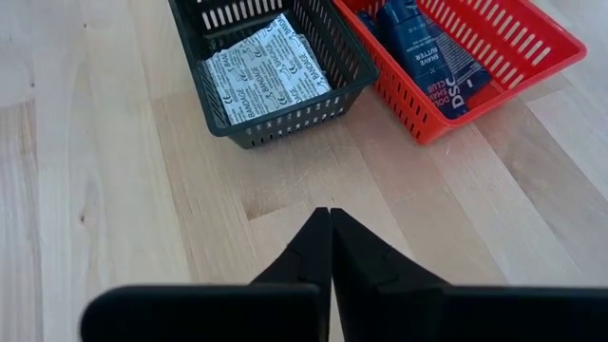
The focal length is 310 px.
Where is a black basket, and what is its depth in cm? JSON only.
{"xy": [216, 22], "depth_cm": 27.5}
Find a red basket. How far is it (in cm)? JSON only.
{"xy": [524, 47], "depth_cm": 22.1}
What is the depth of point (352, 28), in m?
0.212
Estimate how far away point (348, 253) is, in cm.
7.7
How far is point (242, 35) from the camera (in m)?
0.281
